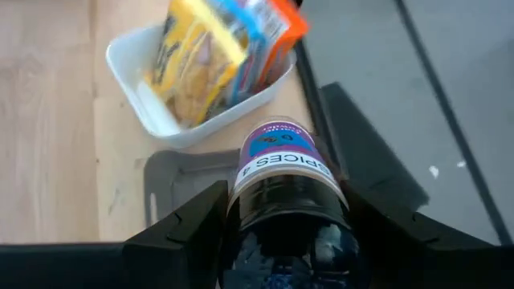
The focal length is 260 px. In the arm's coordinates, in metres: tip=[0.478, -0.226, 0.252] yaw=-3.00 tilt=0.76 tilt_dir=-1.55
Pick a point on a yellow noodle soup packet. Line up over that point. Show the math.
Yellow noodle soup packet: at (201, 54)
Spot straight below the gripper: (284, 190)
Error right in the picture ≈ -0.061 m
Error up in the picture ≈ 0.179 m
Picture right, in the arm's axes = (cos(yaw), sin(yaw)) = (cos(-3.00), sin(-3.00)) = (-0.990, -0.141)
Picture up, in the arm's axes = (-sin(yaw), cos(yaw)) = (0.141, -0.990)
Move = error right × picture right + error up × picture up = -0.061 × (-0.990, -0.141) + 0.179 × (0.141, -0.990) = (0.086, -0.169) m
New position = tip + move = (0.478, -0.226) + (0.086, -0.169) = (0.564, -0.395) m
Distance to move = √(0.086² + (-0.169)²) = 0.190 m
Lined up to begin with (within 0.02 m)? 0.190 ≥ 0.02, so no
